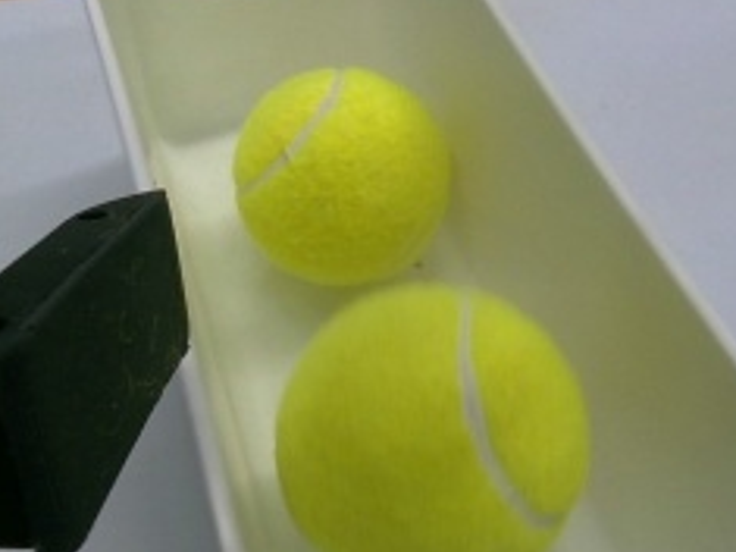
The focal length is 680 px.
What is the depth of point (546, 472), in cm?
14.5
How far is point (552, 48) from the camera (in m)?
0.314
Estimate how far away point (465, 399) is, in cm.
13.8
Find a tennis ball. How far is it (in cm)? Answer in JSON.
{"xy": [433, 421], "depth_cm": 13.7}
